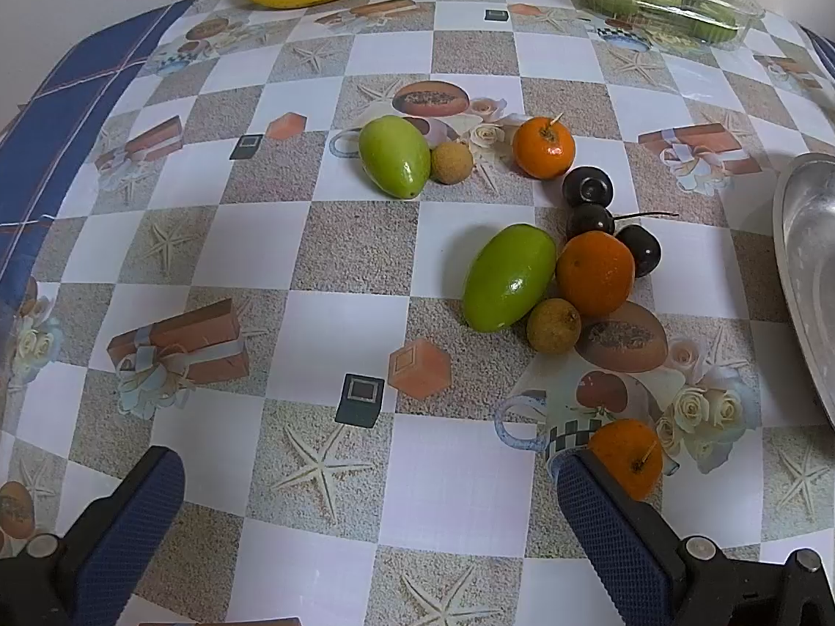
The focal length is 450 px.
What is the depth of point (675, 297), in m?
0.201
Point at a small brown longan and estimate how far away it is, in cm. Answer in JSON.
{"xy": [554, 325], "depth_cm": 18.7}
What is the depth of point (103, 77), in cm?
41.9
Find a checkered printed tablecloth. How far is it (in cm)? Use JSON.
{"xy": [455, 477], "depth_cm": 18.9}
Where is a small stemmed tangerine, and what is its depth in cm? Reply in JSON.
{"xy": [543, 146], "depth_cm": 22.0}
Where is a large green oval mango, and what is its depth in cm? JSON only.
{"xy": [508, 277], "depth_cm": 19.3}
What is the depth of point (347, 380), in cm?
21.7
